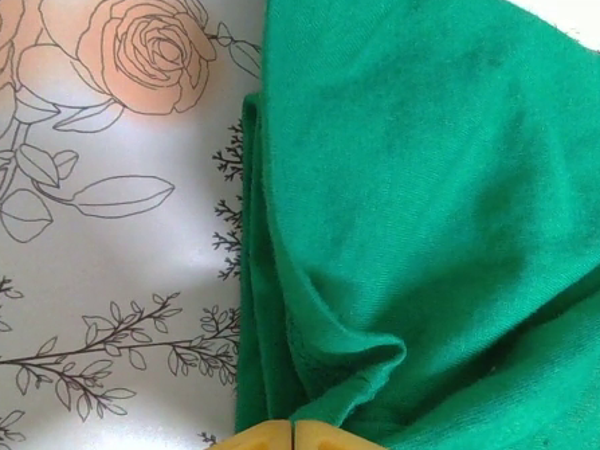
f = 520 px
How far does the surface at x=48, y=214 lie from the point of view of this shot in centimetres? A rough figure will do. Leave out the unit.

10

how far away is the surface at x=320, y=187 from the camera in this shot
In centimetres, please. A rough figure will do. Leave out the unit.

12

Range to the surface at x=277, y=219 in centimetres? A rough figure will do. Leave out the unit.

12

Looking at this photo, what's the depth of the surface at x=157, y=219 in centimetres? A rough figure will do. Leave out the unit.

11

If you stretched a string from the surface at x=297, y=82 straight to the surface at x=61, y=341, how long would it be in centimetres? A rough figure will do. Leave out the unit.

8

